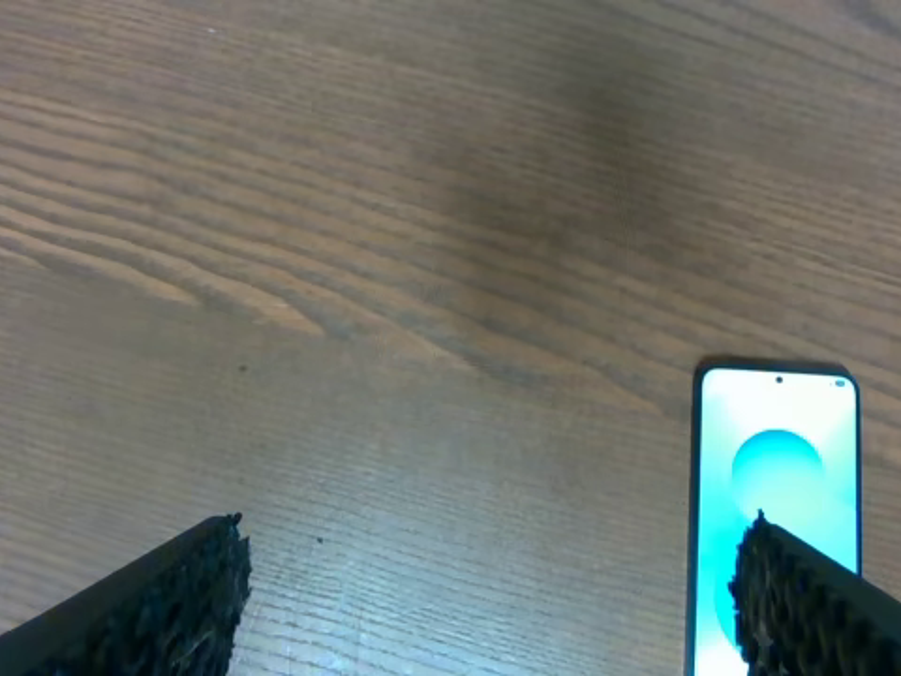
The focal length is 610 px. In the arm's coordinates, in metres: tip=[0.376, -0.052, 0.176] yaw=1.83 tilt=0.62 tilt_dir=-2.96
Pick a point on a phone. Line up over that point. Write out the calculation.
Phone: pixel (774, 406)
Going straight down, the gripper lands at: (469, 478)
Offset right in the picture ≈ 0.140 m
Offset up in the picture ≈ 0.034 m
Picture right, in the arm's axes = (cos(yaw), sin(yaw)) = (cos(1.83), sin(1.83)) = (-0.256, 0.967)
Picture up, in the arm's axes = (-sin(yaw), cos(yaw)) = (-0.967, -0.256)
Move = offset right × picture right + offset up × picture up = 0.140 × (-0.256, 0.967) + 0.034 × (-0.967, -0.256) = (-0.069, 0.127) m
New position = tip + move = (0.376, -0.052) + (-0.069, 0.127) = (0.307, 0.075) m
Distance to move = √((-0.069)² + 0.127²) = 0.145 m
Already lined up (within 0.02 m)? 0.145 ≥ 0.02, so no
